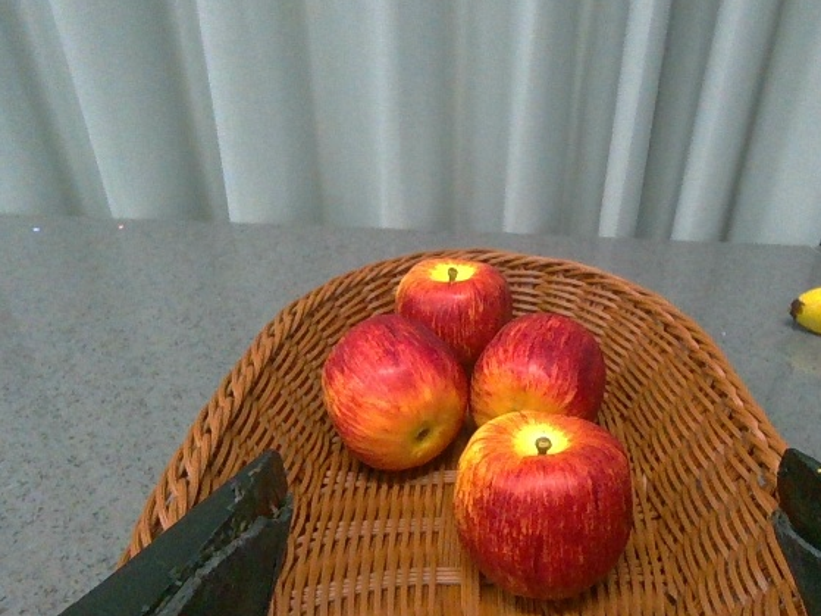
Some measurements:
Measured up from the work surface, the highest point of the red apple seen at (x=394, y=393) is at 7.9 centimeters.
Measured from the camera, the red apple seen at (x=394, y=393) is 26.2 centimeters away.
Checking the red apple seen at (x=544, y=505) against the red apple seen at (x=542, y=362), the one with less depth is the red apple seen at (x=544, y=505).
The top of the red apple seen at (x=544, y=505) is 7.6 centimeters above the work surface.
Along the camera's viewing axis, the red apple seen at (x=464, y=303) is 31.8 centimeters out.
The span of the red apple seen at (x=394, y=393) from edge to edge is 7.2 centimeters.
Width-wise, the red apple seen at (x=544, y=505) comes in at 6.5 centimeters.
